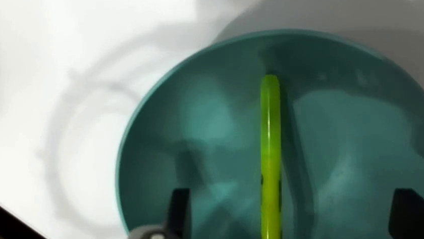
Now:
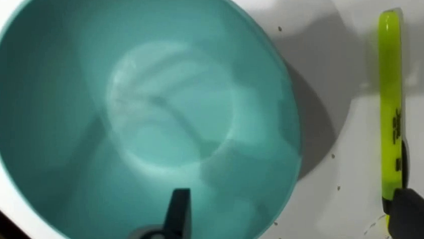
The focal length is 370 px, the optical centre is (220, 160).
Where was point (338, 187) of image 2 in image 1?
out of view
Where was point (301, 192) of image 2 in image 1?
hidden
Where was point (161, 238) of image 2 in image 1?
on the gripper
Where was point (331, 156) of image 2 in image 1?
out of view
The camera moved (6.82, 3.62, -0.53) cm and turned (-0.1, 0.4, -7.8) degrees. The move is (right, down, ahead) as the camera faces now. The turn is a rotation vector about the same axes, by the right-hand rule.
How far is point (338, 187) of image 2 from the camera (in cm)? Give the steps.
Match in image 1: out of view, so can't triangulate
Depth ≈ 27.7 cm
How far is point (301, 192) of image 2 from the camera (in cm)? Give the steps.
Match in image 1: hidden, so can't triangulate
Depth ≈ 28.0 cm
